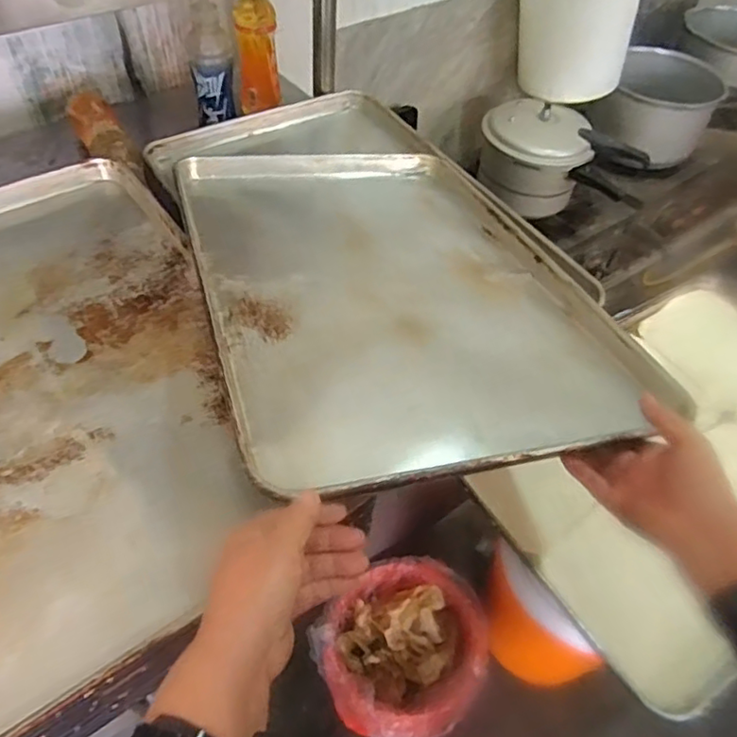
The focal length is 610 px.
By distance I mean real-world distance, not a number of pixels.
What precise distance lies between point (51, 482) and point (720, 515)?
54.1 cm

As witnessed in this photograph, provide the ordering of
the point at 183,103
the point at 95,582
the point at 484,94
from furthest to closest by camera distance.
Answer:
the point at 484,94
the point at 183,103
the point at 95,582

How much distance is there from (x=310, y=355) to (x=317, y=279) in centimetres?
12.9

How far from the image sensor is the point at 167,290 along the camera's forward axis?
0.70 meters

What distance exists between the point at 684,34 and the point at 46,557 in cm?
231.0

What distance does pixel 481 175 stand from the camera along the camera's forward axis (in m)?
1.65

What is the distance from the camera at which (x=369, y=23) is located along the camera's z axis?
140.1 cm

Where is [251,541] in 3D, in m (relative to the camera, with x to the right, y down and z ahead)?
(-0.072, 0.107, 0.379)

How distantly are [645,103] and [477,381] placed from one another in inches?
54.88

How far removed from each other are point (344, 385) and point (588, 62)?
4.520ft

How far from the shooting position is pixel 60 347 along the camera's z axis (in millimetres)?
639

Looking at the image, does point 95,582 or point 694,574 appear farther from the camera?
point 95,582

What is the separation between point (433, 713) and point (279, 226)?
81.8 cm

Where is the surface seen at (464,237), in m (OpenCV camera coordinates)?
(0.128, -0.174, 0.815)

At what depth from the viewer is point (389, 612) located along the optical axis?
3.693ft

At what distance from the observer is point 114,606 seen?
1.596 ft

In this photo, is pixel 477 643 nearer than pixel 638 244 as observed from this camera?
Yes

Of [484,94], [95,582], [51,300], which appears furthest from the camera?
[484,94]

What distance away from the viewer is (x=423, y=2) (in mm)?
1485

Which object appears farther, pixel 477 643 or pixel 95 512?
pixel 477 643

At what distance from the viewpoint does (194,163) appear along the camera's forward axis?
83.8 cm

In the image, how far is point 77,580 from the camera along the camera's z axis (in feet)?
1.62

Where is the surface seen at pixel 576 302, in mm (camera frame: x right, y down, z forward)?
(231, -73, 680)
